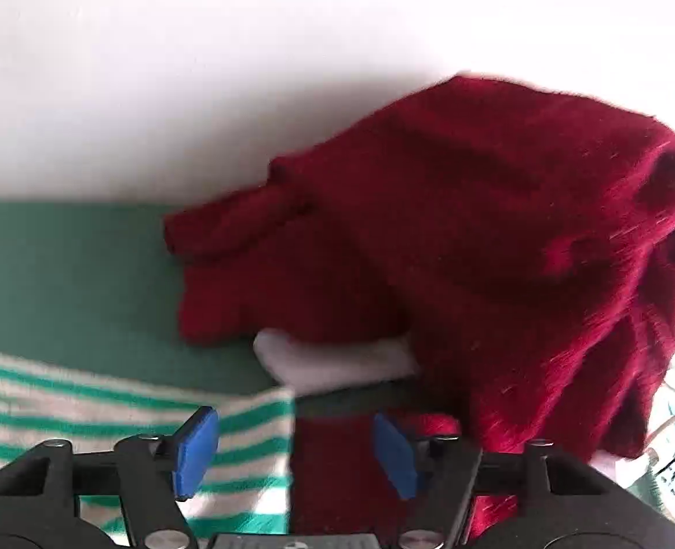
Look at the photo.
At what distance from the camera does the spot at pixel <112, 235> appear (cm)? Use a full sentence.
From where the picture was taken, the spot at pixel <112, 235> is about 29.6cm away.
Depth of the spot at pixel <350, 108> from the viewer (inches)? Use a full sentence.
In this image, the depth of the spot at pixel <350, 108> is roughly 13.1in.
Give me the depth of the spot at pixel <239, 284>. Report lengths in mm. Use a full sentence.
Looking through the camera, the spot at pixel <239, 284> is about 246mm away.
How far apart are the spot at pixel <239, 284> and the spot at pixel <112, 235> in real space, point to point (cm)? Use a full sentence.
The actual distance between the spot at pixel <239, 284> and the spot at pixel <112, 235> is close to 12.9cm.
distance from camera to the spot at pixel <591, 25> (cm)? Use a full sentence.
From where the picture was taken, the spot at pixel <591, 25> is about 27.4cm away.
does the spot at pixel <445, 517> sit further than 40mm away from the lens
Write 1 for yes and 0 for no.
1
